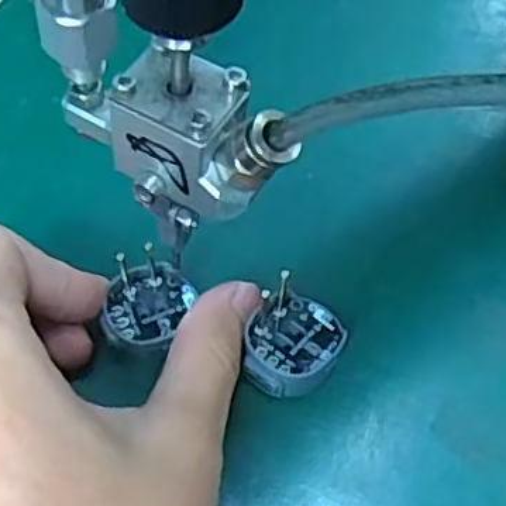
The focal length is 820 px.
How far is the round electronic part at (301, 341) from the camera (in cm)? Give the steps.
Endpoints: (323, 305), (250, 382)
True size: about 2.9 cm
Size in the image = sqrt((323 - 250)^2 + (382 - 305)^2) = 106 px
Distance from the camera = focal length * true size / size in the image = 820 * 2.9 / 106 = 22.4 cm
